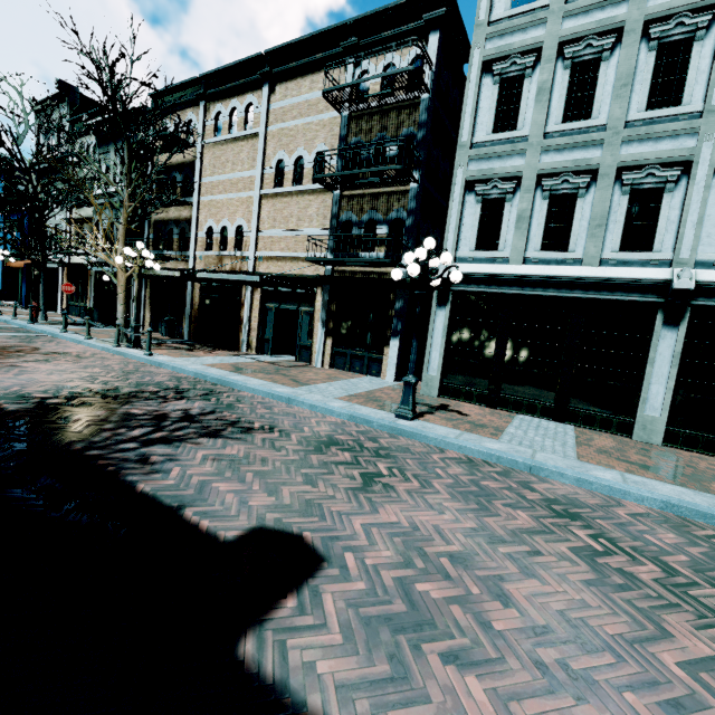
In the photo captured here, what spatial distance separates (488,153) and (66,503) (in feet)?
35.7

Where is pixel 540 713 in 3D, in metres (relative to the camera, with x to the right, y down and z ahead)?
(1.02, 1.99, 2.00)

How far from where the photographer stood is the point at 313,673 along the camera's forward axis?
2076 mm

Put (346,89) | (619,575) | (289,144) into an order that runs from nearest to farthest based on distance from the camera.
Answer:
(619,575) → (346,89) → (289,144)

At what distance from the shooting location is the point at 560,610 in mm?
2795

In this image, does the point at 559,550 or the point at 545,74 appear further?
the point at 545,74

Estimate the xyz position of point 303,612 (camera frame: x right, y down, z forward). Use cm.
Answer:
(-38, 178, 249)

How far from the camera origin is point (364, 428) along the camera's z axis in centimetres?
691

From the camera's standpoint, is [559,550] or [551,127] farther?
[551,127]

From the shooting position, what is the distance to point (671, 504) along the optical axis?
4762 mm

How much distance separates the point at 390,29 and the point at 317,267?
7952 mm

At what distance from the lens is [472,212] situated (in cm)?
973

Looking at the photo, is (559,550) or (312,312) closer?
(559,550)

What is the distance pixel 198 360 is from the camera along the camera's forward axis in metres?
11.7

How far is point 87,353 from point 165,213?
997 cm

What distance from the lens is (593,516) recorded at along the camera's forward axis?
4.41 m

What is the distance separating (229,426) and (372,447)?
2.47 m

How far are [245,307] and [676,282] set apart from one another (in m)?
13.9

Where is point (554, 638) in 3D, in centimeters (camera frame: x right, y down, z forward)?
(139, 198, 252)

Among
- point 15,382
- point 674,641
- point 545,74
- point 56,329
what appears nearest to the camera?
point 674,641

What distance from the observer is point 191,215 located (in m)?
17.1

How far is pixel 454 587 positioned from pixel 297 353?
12.0 m

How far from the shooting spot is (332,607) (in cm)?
256
